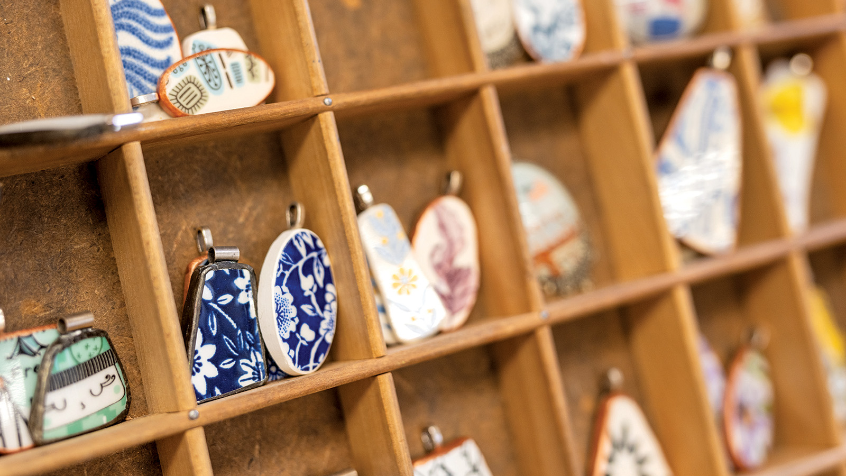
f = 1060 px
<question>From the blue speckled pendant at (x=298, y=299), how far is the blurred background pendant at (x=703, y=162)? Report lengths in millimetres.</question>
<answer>140 millimetres.</answer>
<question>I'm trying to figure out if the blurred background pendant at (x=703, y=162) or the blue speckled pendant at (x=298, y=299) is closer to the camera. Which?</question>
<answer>The blue speckled pendant.</answer>
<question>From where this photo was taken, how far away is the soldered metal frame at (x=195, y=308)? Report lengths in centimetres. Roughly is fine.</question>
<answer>25 centimetres.</answer>
